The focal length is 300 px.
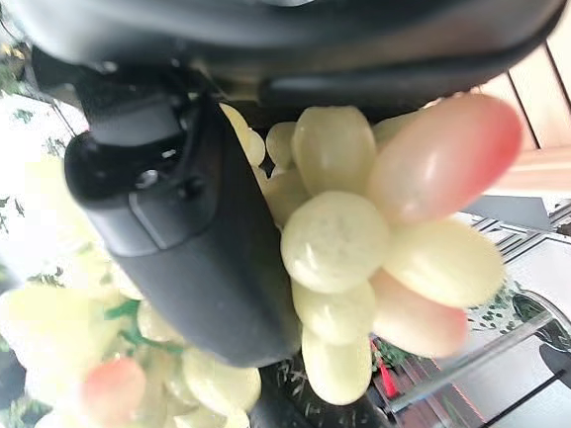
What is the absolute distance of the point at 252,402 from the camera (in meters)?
0.097

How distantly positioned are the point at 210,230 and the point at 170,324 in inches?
1.20

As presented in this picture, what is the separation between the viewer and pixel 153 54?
0.180 ft

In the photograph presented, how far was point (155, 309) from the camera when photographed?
2.90 inches

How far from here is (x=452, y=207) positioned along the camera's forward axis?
7.1 cm

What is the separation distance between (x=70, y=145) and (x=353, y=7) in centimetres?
6.1

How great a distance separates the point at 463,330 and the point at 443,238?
26 millimetres

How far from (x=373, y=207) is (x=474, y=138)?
25 mm

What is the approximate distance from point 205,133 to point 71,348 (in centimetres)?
8.1

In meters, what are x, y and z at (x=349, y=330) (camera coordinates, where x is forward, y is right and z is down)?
(0.079, 0.017, 0.031)

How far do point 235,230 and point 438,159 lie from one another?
0.047 m

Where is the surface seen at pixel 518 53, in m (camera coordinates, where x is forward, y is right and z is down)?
(0.060, 0.046, -0.032)

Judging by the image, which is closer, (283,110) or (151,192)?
(151,192)

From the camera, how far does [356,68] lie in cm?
6.0

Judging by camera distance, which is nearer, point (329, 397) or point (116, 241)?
point (116, 241)

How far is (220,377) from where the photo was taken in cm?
8.4

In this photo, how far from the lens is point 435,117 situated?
0.220 ft

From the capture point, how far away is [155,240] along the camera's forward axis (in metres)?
0.060

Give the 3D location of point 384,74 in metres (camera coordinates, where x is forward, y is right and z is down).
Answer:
(0.061, 0.020, -0.028)

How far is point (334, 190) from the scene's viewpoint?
7.7 centimetres
